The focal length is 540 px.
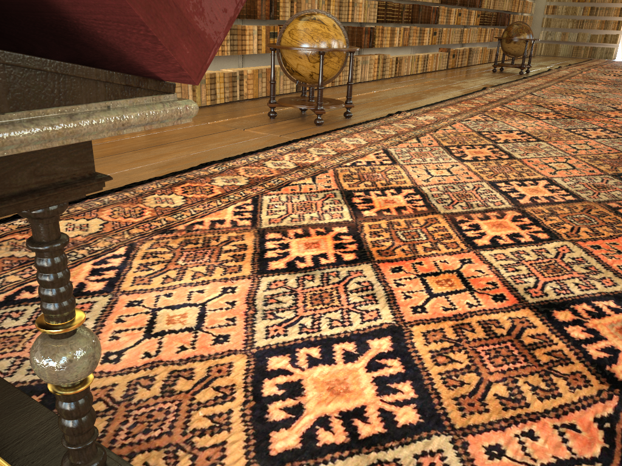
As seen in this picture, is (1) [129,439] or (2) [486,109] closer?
(1) [129,439]

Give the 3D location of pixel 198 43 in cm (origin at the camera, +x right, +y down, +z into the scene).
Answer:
(-21, -38, 102)

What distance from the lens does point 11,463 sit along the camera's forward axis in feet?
4.83

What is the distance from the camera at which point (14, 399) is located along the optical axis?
1.71 m

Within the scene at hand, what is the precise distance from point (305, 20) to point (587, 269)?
16.9ft

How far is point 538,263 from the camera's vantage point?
327 centimetres

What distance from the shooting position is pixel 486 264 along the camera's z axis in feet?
10.6

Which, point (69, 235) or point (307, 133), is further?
point (307, 133)

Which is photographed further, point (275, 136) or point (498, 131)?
point (498, 131)

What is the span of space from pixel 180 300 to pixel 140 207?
1474mm

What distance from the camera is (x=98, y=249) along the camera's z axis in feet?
10.6

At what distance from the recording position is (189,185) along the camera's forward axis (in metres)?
4.44

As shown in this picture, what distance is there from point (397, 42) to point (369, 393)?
1343cm

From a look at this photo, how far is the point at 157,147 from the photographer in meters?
5.72

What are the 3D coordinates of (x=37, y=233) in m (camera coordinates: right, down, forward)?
(-0.58, -0.02, 1.14)

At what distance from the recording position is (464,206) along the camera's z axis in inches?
166

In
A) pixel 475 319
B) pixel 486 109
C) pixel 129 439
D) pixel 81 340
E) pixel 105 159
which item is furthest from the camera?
pixel 486 109

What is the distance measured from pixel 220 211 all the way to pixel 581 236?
8.33 feet

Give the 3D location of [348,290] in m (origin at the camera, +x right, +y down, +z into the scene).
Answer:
(0.20, 0.25, 2.86)

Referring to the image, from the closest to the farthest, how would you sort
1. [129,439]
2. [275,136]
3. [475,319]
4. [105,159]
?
[129,439] < [475,319] < [105,159] < [275,136]

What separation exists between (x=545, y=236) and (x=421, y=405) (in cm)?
215

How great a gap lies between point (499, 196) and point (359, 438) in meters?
3.18

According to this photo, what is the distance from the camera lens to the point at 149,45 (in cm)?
97
